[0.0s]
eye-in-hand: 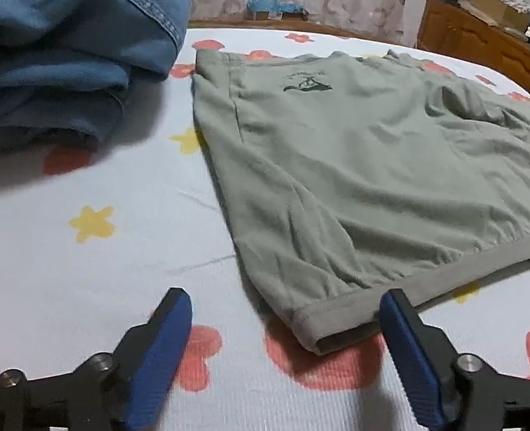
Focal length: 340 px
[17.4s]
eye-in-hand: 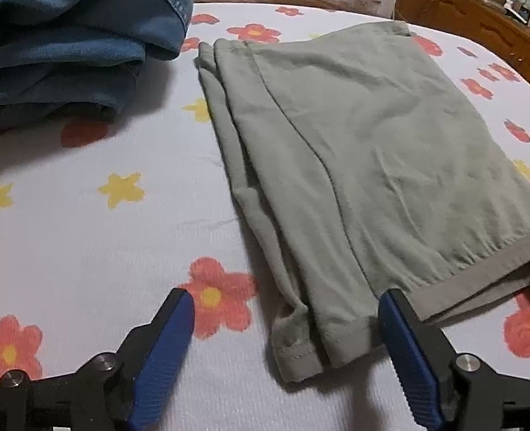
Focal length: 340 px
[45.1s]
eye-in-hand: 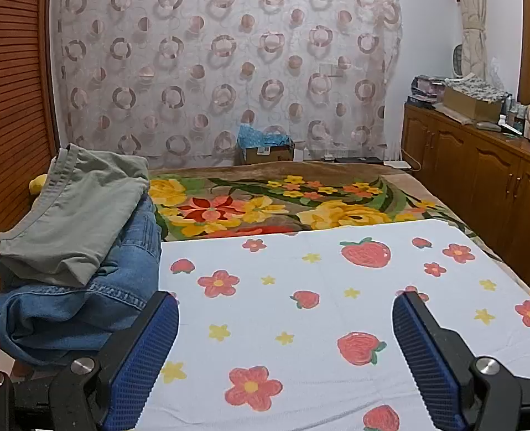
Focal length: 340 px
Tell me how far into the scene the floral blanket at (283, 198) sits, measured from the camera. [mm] 1273mm
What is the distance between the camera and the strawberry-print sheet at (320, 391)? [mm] 292mm
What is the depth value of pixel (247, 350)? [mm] 341mm
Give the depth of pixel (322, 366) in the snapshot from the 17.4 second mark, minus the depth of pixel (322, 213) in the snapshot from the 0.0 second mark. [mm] -37mm
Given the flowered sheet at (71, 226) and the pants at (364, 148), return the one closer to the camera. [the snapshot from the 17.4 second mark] The flowered sheet
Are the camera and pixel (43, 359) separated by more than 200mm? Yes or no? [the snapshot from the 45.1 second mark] Yes
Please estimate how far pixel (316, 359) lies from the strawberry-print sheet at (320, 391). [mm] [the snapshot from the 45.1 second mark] 41mm
